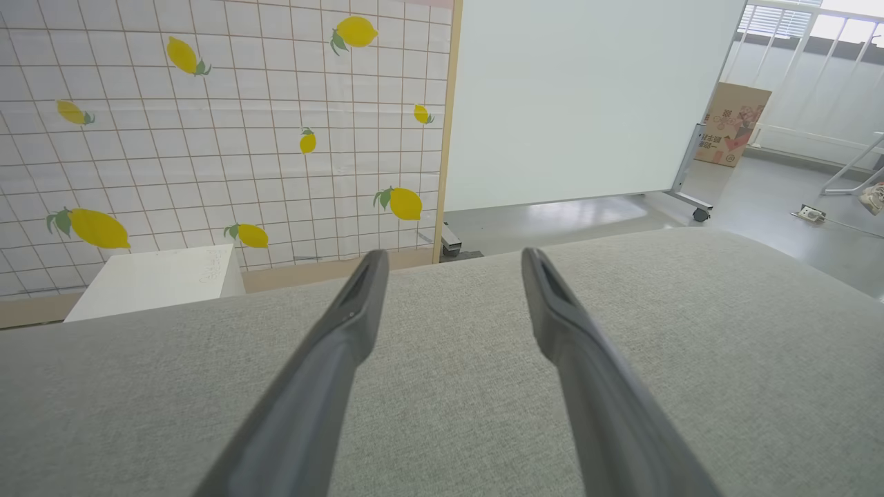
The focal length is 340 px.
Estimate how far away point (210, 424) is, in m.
0.17
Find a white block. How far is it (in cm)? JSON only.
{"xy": [159, 280], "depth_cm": 58.3}
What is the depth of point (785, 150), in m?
2.32
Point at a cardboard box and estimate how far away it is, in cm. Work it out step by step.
Position in the image: (732, 125)
Edges: (716, 163), (745, 86)
Span in pixels = √((745 - 716)² + (163 - 86)²) = 82 px
Real span ≈ 49.8 cm
Depth = focal length × real span / span in pixels = 340 × 49.8 / 82 = 206.5 cm
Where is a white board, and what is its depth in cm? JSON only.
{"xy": [587, 104], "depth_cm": 109.0}
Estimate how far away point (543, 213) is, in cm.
134.2
